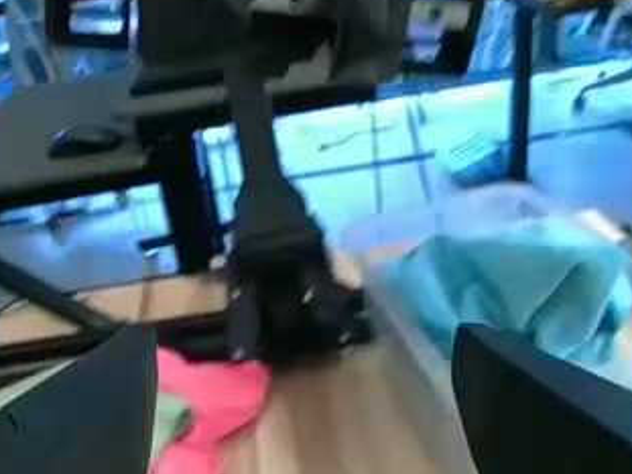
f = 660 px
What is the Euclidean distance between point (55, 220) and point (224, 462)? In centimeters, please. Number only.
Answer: 273.7
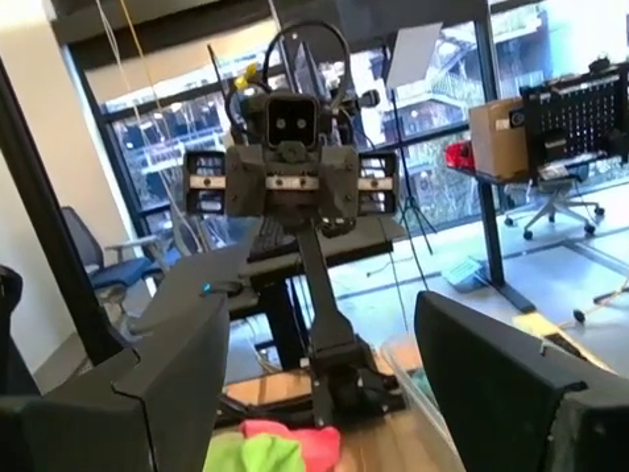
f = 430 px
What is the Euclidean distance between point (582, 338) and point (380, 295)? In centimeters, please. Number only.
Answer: 123.0
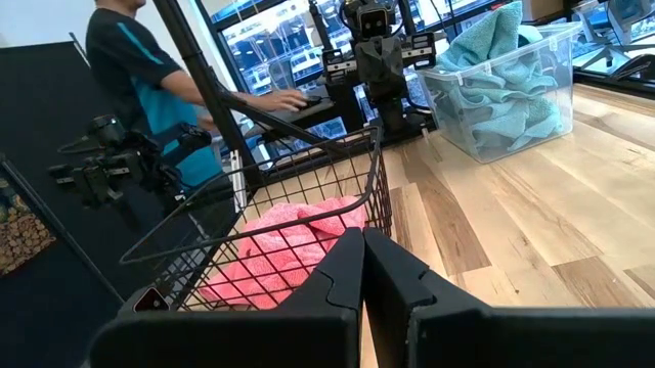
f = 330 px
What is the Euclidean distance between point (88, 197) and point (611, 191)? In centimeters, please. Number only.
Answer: 83.0
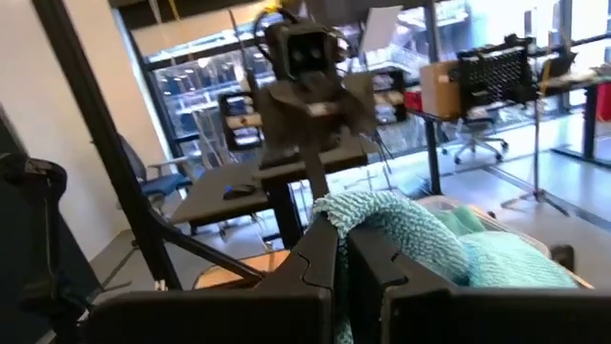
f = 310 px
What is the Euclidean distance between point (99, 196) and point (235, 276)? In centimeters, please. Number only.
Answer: 316.6
